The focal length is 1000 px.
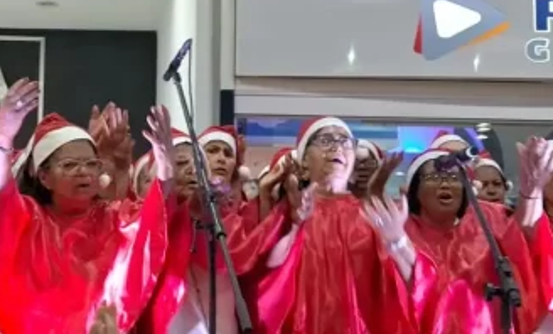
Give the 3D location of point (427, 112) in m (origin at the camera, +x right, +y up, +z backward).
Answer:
(0.80, 0.30, -5.58)

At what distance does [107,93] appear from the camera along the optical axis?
8098 mm

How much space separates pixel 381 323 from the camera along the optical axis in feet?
10.7

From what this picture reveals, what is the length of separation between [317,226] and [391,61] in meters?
2.40

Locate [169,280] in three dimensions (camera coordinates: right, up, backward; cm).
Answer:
(-33, -35, -315)

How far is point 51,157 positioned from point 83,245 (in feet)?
0.96

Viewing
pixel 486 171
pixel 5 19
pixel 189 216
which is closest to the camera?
pixel 189 216

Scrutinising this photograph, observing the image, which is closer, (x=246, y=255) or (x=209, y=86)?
(x=246, y=255)

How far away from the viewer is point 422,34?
5.52m

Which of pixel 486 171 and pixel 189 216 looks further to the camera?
pixel 486 171

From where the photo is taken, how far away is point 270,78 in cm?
540

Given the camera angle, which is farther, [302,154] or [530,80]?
[530,80]

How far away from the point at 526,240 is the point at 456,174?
0.31 metres

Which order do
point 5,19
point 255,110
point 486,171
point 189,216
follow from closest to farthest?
point 189,216
point 486,171
point 255,110
point 5,19

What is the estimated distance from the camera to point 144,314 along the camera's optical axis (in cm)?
317

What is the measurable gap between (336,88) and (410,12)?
0.57 metres

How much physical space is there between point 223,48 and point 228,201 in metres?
2.03

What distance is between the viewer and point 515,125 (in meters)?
5.73

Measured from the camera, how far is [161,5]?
7.41m

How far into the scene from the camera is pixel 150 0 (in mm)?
7284

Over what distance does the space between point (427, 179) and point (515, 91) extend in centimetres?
223

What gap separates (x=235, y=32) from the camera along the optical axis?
538 centimetres

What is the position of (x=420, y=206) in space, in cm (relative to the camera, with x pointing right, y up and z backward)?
(50, -14, -367)
